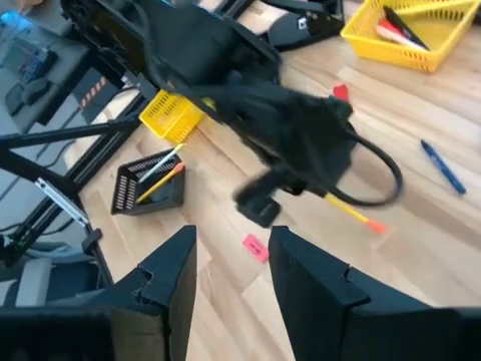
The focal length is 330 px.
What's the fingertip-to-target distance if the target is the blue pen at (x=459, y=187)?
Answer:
418 millimeters in a straight line.
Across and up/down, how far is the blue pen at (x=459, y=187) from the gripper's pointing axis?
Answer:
The sideways and vertical offset from the gripper's axis to the blue pen at (x=459, y=187) is 302 millimeters right and 89 millimeters down.
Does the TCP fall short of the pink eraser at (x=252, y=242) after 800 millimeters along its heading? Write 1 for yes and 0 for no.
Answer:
0
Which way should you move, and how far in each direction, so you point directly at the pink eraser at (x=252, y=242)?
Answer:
63 millimeters right and 214 millimeters down to line up with the pink eraser at (x=252, y=242).
